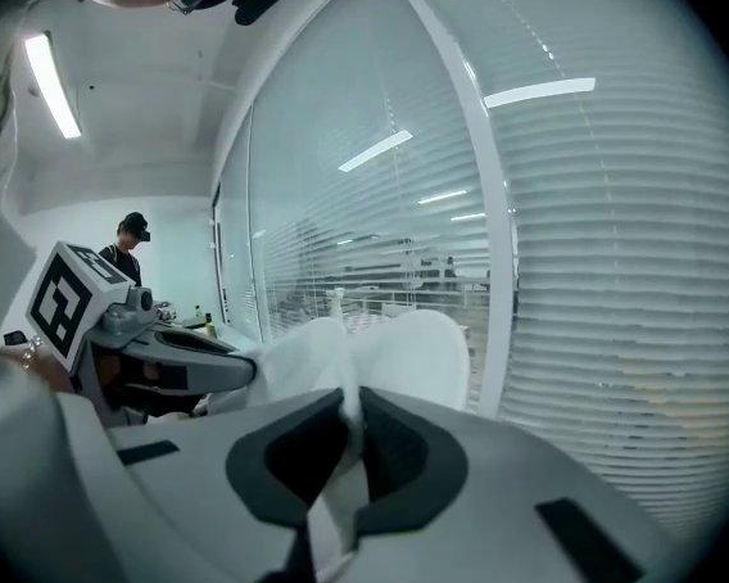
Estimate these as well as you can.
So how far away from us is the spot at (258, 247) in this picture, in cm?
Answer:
85.2 centimetres
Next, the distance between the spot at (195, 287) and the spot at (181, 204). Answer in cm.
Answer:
114.1 centimetres
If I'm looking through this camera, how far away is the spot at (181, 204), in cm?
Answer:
179.8 centimetres
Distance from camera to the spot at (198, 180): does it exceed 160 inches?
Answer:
No
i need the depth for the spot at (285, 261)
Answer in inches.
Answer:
27.0 inches
